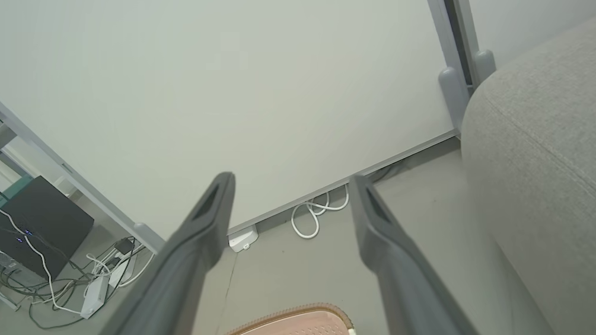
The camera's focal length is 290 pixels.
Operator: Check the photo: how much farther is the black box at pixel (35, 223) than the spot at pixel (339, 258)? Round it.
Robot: around 87 centimeters
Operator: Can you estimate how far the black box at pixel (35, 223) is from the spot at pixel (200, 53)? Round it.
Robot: around 172 centimeters
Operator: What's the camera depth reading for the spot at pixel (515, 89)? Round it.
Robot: around 33 centimeters
